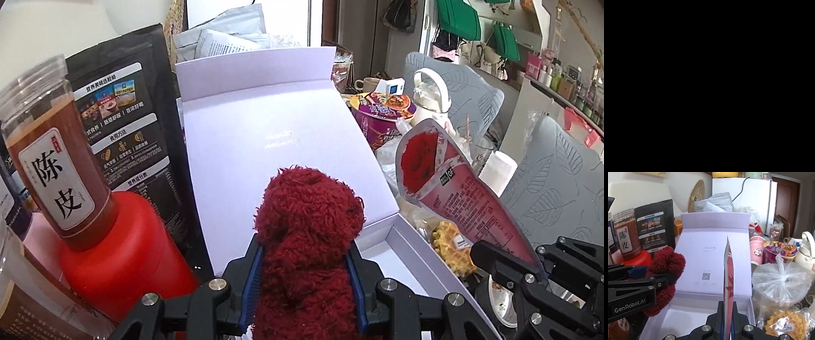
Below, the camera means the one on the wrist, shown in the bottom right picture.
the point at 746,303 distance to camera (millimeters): 254
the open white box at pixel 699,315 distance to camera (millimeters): 269
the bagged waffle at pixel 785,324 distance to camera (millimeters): 173
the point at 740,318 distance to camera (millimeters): 84
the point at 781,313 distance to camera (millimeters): 198
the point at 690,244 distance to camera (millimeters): 355
